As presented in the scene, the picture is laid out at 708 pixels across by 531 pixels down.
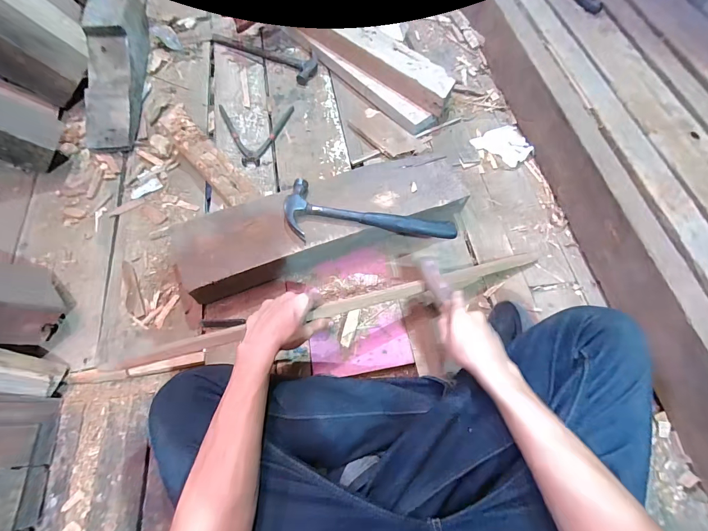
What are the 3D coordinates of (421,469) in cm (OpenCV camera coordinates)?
(8.7, 26.4, 43.4)

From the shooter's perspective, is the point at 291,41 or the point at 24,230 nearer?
the point at 24,230

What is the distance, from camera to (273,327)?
44.3 cm

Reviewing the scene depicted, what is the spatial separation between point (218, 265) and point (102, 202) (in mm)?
377

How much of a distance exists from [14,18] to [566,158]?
1.291 metres

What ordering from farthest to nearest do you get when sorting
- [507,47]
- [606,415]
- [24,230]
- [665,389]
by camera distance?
1. [507,47]
2. [24,230]
3. [665,389]
4. [606,415]

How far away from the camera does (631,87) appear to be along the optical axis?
0.813m

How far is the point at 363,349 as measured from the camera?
0.633m

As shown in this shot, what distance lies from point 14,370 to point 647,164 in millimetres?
1234

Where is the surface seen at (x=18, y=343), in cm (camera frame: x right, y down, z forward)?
(-55.8, 13.0, 55.8)

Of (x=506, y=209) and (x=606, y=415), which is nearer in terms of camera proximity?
(x=606, y=415)

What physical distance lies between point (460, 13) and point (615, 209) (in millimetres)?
884

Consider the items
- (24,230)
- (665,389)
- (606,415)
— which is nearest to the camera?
(606,415)

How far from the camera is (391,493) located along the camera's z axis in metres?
0.426

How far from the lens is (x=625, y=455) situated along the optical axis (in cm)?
38.6

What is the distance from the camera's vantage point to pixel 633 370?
39.9 cm

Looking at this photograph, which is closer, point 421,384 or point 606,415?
point 606,415

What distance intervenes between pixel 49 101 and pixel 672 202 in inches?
55.20

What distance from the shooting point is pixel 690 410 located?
559 mm

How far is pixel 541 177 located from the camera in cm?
84.4

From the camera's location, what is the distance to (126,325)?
24.74 inches

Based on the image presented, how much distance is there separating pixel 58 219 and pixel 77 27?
1.798 feet

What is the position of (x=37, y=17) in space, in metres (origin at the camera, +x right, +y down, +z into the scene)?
(-0.761, -0.597, 0.807)
